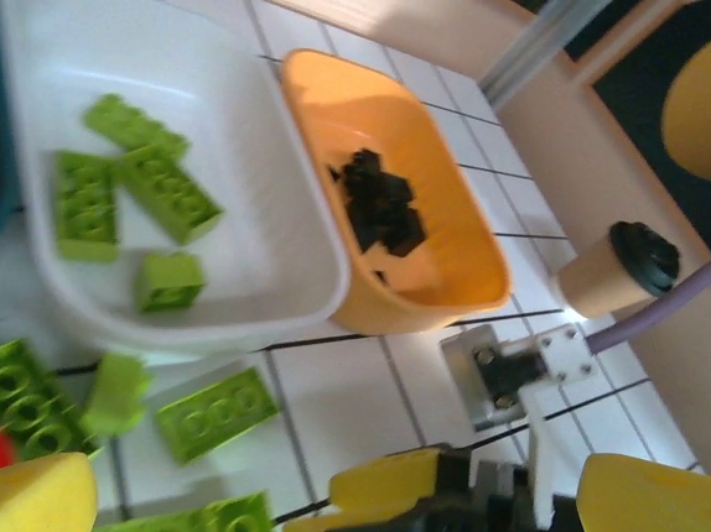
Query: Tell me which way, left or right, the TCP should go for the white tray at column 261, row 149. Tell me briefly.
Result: Going by the photo, left.
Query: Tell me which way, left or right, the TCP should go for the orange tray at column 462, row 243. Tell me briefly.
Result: Going by the photo, right.
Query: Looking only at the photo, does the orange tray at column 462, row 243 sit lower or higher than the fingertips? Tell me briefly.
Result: The orange tray at column 462, row 243 is higher in the photo.
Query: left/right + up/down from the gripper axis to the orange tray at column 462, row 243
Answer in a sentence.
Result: It's 0.113 m right and 0.072 m down in the gripper's frame.
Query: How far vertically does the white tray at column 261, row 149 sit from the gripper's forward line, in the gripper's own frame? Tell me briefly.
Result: A correction of 0.013 m up.
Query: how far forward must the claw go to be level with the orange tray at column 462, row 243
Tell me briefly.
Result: About 0.334 m along the axis.
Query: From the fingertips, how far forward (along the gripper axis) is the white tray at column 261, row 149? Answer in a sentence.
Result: It's 0.296 m.
